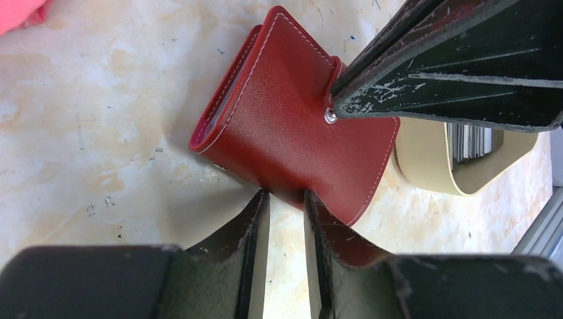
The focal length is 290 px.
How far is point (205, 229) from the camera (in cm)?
14.0
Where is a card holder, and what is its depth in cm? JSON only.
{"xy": [270, 133], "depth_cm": 12.8}
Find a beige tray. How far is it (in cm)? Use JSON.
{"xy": [421, 145], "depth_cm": 19.3}
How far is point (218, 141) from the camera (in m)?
0.12
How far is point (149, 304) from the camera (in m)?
0.03
